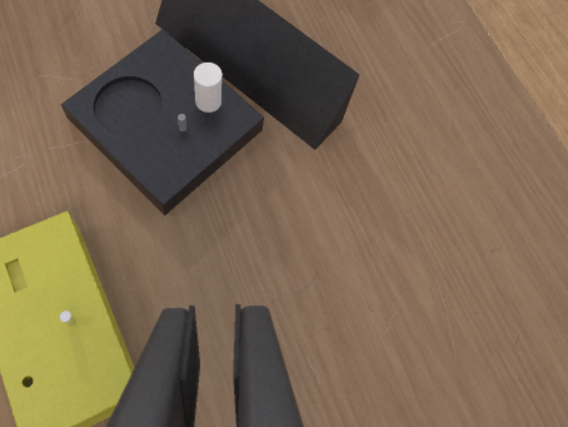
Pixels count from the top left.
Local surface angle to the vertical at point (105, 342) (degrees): 90
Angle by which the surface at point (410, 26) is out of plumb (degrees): 90
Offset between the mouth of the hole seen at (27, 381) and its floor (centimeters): 0.8
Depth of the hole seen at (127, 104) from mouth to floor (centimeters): 0.4
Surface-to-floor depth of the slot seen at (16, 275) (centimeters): 0.4
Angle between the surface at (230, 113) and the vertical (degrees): 90
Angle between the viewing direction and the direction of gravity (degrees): 21
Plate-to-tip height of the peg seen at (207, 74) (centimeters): 2.7
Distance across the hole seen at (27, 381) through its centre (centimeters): 0.5
